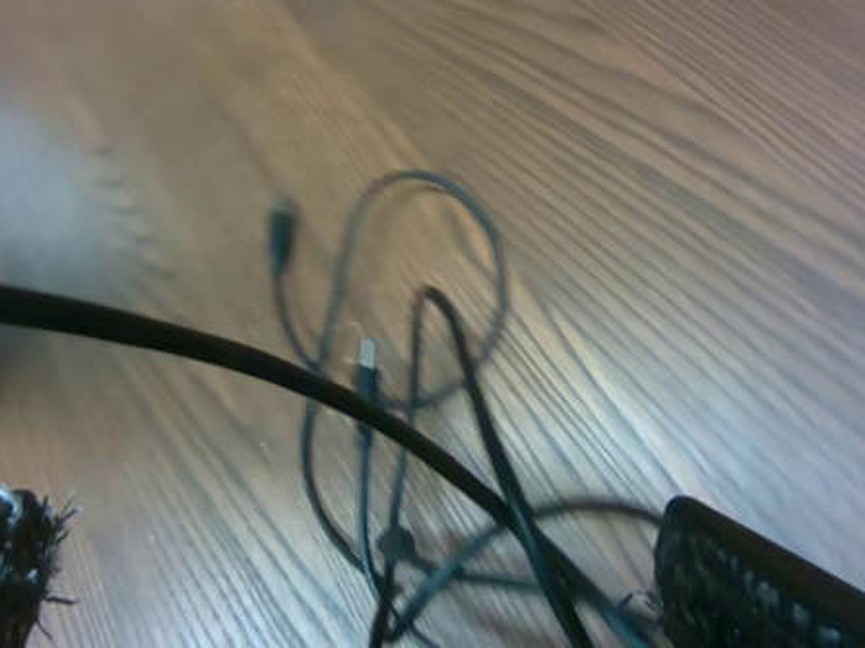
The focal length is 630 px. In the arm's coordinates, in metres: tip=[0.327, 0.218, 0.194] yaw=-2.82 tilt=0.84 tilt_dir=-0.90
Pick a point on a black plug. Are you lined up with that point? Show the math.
Black plug: at (284, 204)
Going straight down, the gripper lands at: (527, 524)
Gap right in the image ≈ -0.133 m
Gap up in the image ≈ 0.181 m
Image right, in the arm's axes = (cos(yaw), sin(yaw)) = (cos(-2.82), sin(-2.82)) = (-0.949, -0.316)
Image up, in the arm's axes = (-sin(yaw), cos(yaw)) = (0.316, -0.949)
Move = gap right × image right + gap up × image up = -0.133 × (-0.949, -0.316) + 0.181 × (0.316, -0.949) = (0.183, -0.130) m
New position = tip + move = (0.327, 0.218) + (0.183, -0.130) = (0.510, 0.088) m
Distance to move = √(0.183² + (-0.130)²) = 0.224 m
Lined up (within 0.02 m)? 0.224 ≥ 0.02, so no
